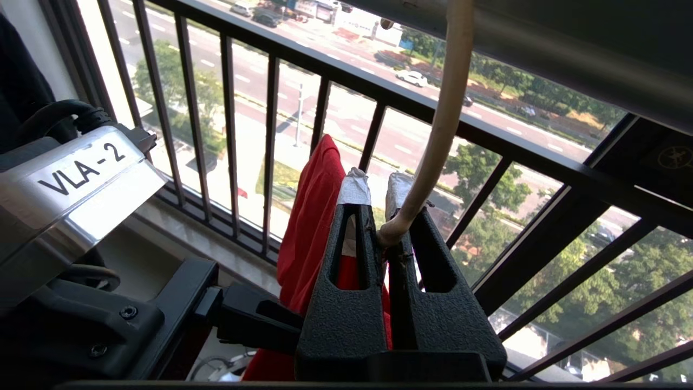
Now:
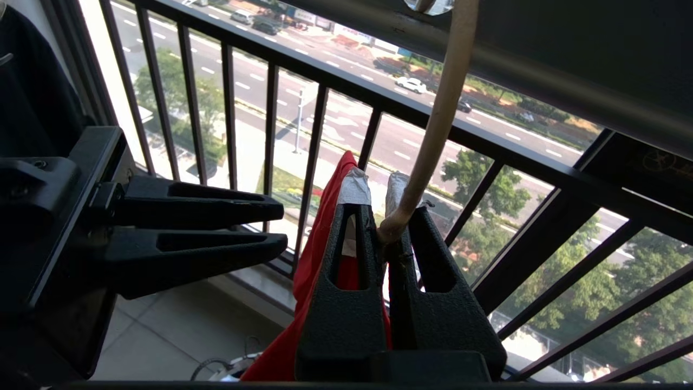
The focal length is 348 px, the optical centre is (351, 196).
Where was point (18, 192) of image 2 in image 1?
moved
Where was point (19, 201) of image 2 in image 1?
moved
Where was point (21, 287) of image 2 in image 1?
on the gripper
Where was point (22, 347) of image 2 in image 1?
on the gripper
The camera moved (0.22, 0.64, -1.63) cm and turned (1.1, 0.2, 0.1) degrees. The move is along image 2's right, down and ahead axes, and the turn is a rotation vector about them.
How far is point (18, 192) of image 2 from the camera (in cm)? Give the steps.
Match in image 1: it moved, so can't triangulate
Depth ≈ 12.4 cm
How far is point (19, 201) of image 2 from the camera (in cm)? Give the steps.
Match in image 1: it moved, so can't triangulate
Depth ≈ 12.0 cm
